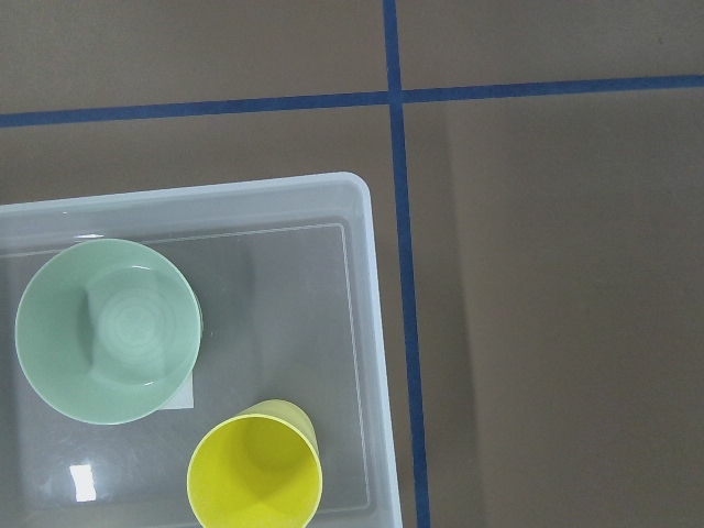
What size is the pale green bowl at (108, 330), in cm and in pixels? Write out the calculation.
True size: about 12.6 cm
Opposite edges: (42, 266), (173, 397)
Apparent size = sqrt((173 - 42)^2 + (397 - 266)^2) = 185 px
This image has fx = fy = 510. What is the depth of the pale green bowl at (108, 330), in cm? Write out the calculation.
Depth = focal length * true size / apparent size = 510 * 12.6 / 185 = 34.7 cm
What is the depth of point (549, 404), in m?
0.379
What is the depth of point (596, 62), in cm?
38.8
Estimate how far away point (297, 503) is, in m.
0.322
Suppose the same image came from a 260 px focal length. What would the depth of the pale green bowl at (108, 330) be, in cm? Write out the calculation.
Depth = focal length * true size / apparent size = 260 * 12.6 / 185 = 17.7 cm
